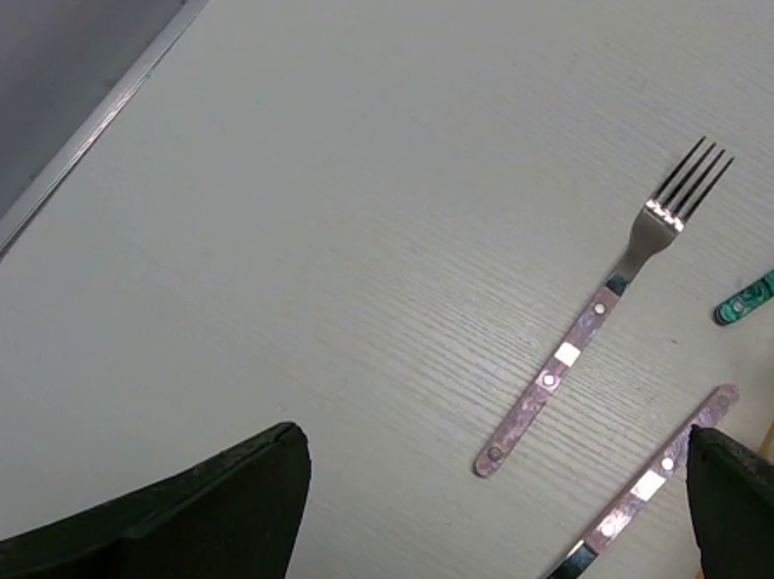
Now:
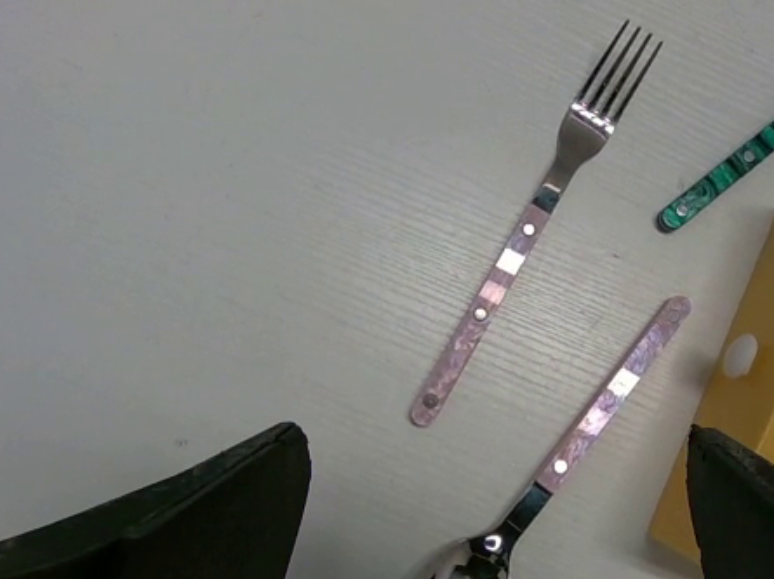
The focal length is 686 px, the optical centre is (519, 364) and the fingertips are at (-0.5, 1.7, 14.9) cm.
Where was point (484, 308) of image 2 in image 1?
[553, 374]
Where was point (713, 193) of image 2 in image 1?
[768, 295]
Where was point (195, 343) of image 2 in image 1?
[287, 377]
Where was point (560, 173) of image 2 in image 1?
[632, 261]
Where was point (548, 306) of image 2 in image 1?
[609, 380]
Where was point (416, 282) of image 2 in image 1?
[492, 344]
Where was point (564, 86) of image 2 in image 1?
[641, 186]
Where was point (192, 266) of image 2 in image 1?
[293, 308]
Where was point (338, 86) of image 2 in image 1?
[442, 164]
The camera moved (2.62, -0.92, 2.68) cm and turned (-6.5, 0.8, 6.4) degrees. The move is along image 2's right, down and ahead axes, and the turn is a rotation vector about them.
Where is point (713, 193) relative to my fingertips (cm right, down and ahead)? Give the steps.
Same point in image 1: (768, 295)
Lens distortion: small
Without the rotation = (768, 295) rotated by (6.5, -0.8, -6.4) degrees = (748, 188)
Disparity in x = 748 - 713 = 35 px
Pixels from centre = 748 - 519 = 229 px
Depth = (focal length × move right - pixels from centre × move ahead) / disparity = (686 × 2.62 - 229 × 2.68) / 35 = (1797.32 - 613.72) / 35 = 1183.6 / 35 = 33.8 cm
Right of the camera = (x - centre x) × depth / focal length = (713 - 519) × 33.8 / 686 = 9.6 cm
Down from the camera = (y - centre y) × depth / focal length = (193 - 364) × 33.8 / 686 = -8.4 cm
From the fingertips = (right, down, depth) - fingertips = (9.6, -8.4, 33.8) - (-0.5, 1.7, 14.9) = (10.1, -10.1, 18.9) cm
If I closed now, would that point be between the fingertips? no
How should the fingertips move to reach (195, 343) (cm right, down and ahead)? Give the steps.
Same point in image 1: (287, 377)
Lens distortion: small
Without the rotation = (287, 377) rotated by (6.5, -0.8, -6.4) degrees = (274, 326)
Disparity in x = 274 - 195 = 79 px
Pixels from centre = 274 - 519 = -245 px
Depth = (focal length × move right - pixels from centre × move ahead) / disparity = (686 × 2.62 - (-245) × 2.68) / 79 = (1797.32 - (-656.6)) / 79 = 2453.92 / 79 = 31.1 cm
Right of the camera = (x - centre x) × depth / focal length = (195 - 519) × 31.1 / 686 = -14.7 cm
Down from the camera = (y - centre y) × depth / focal length = (343 - 364) × 31.1 / 686 = -1.0 cm
From the fingertips = (right, down, depth) - fingertips = (-14.7, -1.0, 31.1) - (-0.5, 1.7, 14.9) = (-14.2, -2.7, 16.2) cm
If I closed now, would that point be between the fingertips? no
